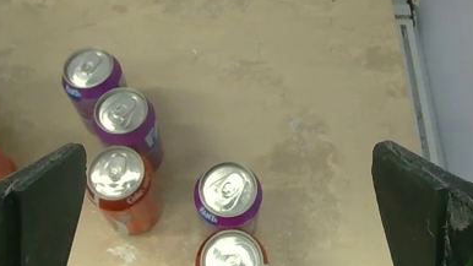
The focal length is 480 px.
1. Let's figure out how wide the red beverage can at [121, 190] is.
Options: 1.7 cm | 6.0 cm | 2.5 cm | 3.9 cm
6.0 cm
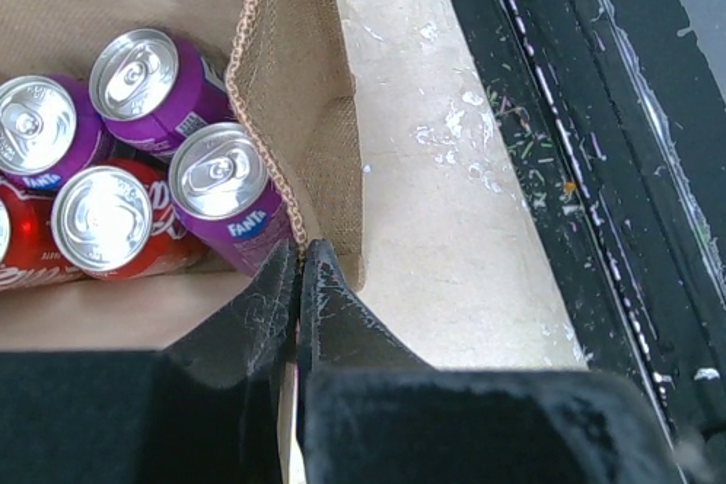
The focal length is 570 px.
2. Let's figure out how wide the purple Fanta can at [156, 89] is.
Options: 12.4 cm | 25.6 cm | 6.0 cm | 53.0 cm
6.0 cm
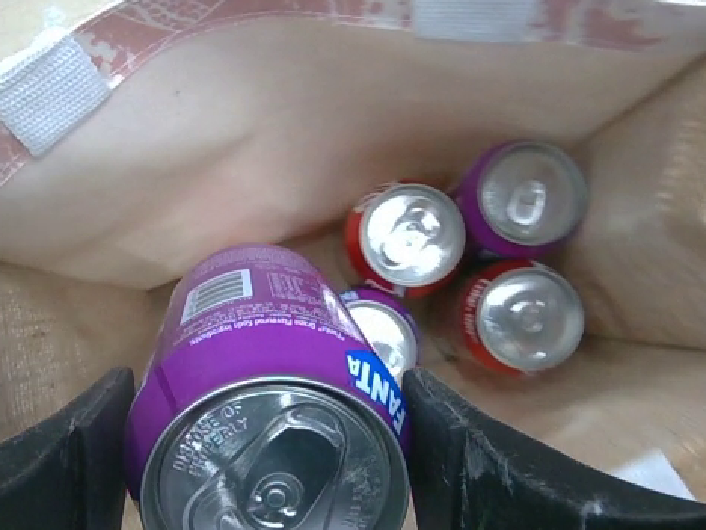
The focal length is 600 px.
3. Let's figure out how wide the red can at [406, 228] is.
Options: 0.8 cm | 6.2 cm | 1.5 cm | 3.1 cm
6.2 cm
